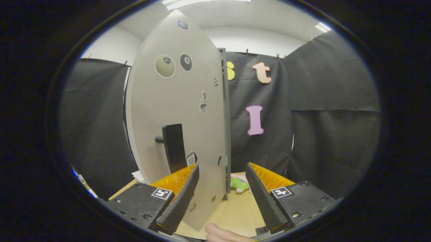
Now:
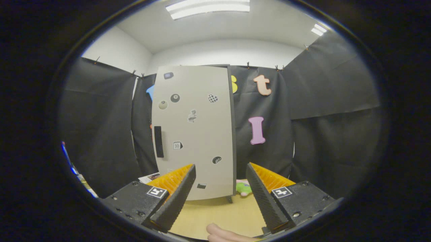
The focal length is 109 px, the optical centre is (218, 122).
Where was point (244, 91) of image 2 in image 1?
[242, 79]
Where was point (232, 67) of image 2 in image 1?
[229, 53]
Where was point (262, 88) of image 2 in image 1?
[262, 76]
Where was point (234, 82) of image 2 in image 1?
[231, 69]
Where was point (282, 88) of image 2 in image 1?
[283, 77]
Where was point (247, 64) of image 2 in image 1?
[246, 50]
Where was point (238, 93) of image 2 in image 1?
[235, 80]
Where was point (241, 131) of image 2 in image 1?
[238, 120]
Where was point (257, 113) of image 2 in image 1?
[256, 102]
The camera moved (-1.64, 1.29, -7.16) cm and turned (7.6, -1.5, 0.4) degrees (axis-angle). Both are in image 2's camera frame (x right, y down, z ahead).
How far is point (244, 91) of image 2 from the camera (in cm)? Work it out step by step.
In image 1: (242, 79)
Lens distortion: too large to triangulate
Estimated depth ≈ 106.4 cm
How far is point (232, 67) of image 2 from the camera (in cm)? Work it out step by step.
In image 1: (229, 53)
Lens distortion: too large to triangulate
Estimated depth ≈ 107.5 cm
